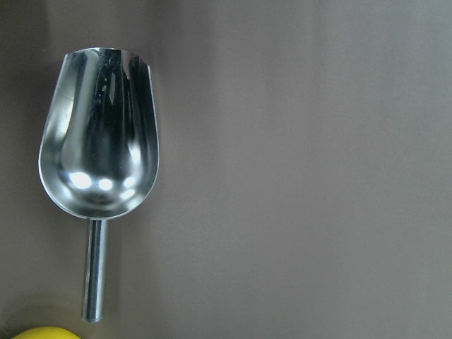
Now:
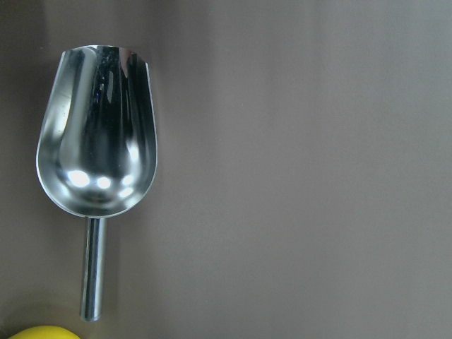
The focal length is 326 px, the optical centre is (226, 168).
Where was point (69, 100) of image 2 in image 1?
[71, 102]
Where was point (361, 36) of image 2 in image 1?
[361, 39]
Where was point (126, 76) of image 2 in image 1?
[128, 78]
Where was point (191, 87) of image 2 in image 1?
[192, 90]
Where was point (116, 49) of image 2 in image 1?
[118, 51]
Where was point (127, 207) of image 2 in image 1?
[129, 209]
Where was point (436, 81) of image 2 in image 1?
[435, 83]
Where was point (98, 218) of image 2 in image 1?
[100, 220]
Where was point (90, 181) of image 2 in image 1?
[91, 183]
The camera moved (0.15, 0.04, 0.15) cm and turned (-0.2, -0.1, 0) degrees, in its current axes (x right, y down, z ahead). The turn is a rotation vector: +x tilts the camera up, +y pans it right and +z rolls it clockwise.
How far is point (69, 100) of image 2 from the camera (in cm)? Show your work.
Match in image 1: (71, 102)
Lens distortion: small
Corrected for the turn = (71, 102) rotated by (0.2, 0.1, 0) degrees = (72, 101)
Disparity in x = 72 − 69 = 3 px, too small to triangulate
Depth by eye ≈ 27.3 cm
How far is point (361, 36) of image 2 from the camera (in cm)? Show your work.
Match in image 1: (361, 39)
Lens distortion: small
Corrected for the turn = (361, 39) rotated by (0.2, 0.1, 0) degrees = (362, 38)
Disparity in y = 38 − 36 = 2 px, too small to triangulate
Depth by eye ≈ 31.1 cm
